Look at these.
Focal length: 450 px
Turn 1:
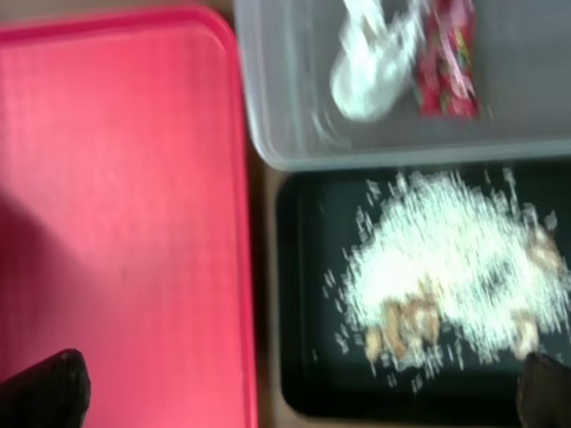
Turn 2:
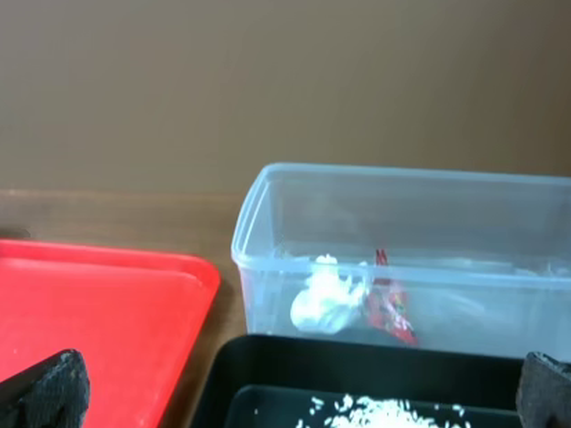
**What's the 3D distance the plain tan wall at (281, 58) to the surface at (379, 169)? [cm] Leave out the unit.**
21.3

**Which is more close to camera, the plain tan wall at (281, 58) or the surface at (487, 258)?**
surface at (487, 258)

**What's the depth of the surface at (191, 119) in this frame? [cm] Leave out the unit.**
59.2

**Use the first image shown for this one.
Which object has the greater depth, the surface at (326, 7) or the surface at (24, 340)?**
surface at (24, 340)

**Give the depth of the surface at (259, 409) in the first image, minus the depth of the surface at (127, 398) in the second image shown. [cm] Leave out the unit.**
5.4

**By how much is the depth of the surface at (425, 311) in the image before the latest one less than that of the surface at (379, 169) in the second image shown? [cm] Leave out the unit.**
9.9

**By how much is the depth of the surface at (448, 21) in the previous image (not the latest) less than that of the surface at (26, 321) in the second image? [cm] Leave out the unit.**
8.3

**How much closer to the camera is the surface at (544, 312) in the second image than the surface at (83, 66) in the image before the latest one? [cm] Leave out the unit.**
10.3

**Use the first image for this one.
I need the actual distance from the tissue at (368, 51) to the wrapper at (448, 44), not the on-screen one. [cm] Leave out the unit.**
5.9

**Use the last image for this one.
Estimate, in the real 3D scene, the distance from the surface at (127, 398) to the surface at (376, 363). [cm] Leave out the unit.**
17.5

